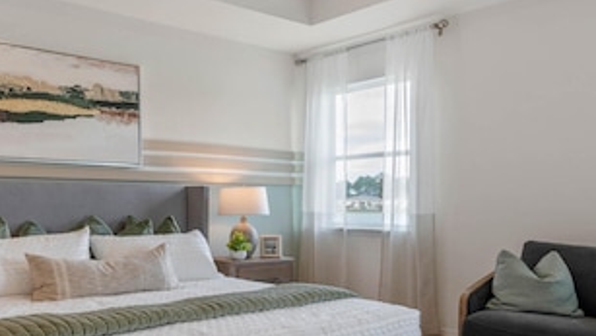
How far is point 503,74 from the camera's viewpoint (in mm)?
4528

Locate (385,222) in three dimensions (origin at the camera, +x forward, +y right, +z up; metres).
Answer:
(4.95, 0.70, -0.47)

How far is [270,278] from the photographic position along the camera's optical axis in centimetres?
473

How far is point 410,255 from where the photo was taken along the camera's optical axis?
4788mm

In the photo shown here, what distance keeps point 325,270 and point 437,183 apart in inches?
53.1

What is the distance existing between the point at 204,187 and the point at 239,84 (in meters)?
1.19

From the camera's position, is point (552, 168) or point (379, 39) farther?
point (379, 39)

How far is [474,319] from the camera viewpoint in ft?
11.9

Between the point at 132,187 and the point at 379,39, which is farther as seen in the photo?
the point at 379,39

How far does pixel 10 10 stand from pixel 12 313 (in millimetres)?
2278

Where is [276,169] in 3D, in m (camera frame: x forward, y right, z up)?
(5.57, -0.24, -0.02)

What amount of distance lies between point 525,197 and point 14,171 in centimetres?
365

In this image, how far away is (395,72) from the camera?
16.3 feet

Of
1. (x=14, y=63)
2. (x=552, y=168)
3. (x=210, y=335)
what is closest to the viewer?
(x=210, y=335)

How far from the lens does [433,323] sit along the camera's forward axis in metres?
4.71

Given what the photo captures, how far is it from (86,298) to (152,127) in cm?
196

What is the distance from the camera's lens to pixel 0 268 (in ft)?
9.45

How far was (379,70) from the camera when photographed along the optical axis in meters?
5.20

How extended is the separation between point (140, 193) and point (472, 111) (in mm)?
2647

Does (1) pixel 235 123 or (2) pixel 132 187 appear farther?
(1) pixel 235 123

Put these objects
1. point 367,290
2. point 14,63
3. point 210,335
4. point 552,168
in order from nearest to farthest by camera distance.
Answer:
point 210,335 < point 14,63 < point 552,168 < point 367,290

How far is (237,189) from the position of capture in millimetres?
4789

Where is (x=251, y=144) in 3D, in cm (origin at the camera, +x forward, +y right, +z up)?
(534, -47, 22)
